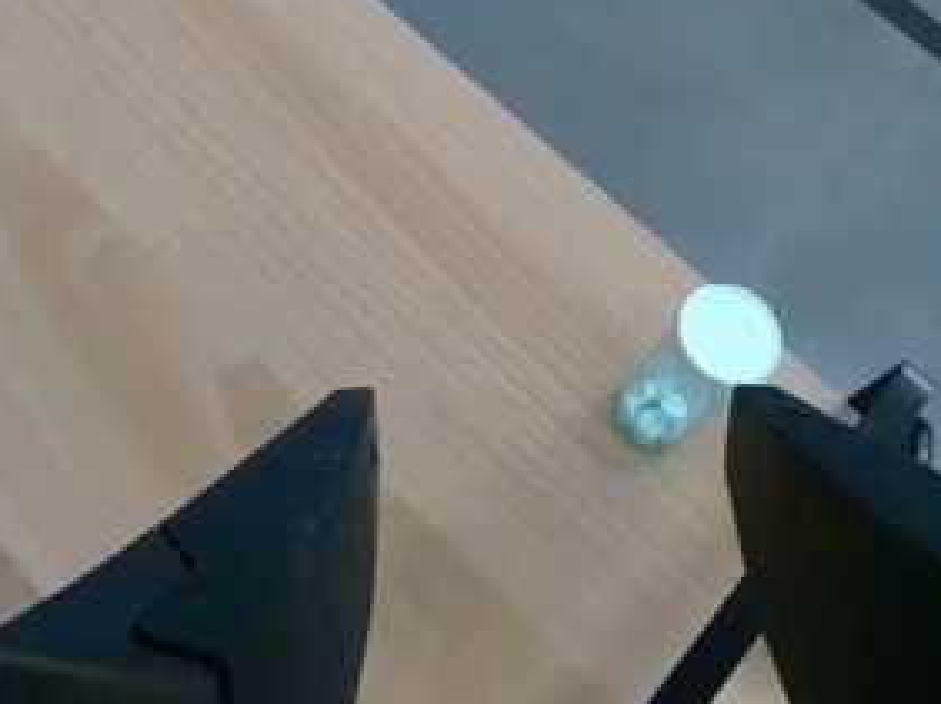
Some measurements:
**How wide does the hand have to open to take the white cap at (725, 315)?
1: 26 millimeters 2: 42 millimeters 3: 69 millimeters**
1

